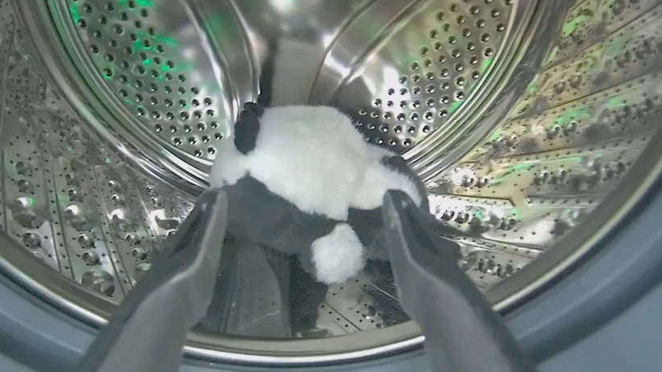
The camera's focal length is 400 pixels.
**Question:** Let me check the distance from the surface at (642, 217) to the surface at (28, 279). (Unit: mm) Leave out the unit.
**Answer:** 256

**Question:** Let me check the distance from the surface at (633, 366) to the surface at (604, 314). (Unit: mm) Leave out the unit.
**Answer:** 20

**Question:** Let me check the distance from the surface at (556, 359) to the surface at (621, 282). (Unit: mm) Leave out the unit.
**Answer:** 38

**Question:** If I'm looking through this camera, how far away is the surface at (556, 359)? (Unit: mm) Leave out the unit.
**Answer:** 154

